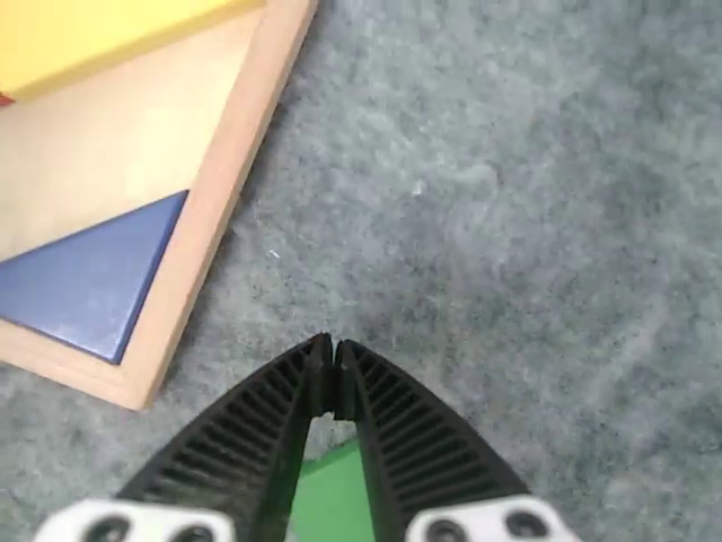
<question>Would you say the spot at pixel (x=573, y=279) or the spot at pixel (x=218, y=500) is farther from the camera?</question>
<answer>The spot at pixel (x=573, y=279).</answer>
<question>how far away is the spot at pixel (x=167, y=425) from the camera in this shot</question>
<answer>0.140 m.</answer>
<question>Give me the range from the camera to the spot at pixel (x=62, y=110).</question>
<answer>0.131 m.</answer>
<question>The spot at pixel (x=96, y=308) — depth?</question>
<answer>0.129 m.</answer>
<question>What's the z-distance of the spot at pixel (x=486, y=281) from the camera?</question>
<answer>0.139 m.</answer>
<question>From the camera, how far is the spot at pixel (x=378, y=339)?</question>
<answer>0.140 m.</answer>
